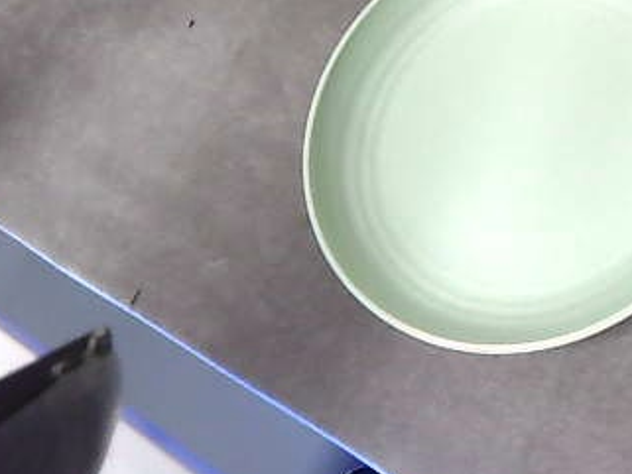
Within 4cm, is the end effector aimed at the plate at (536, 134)? no
the depth at the plate, in cm? 39.6cm
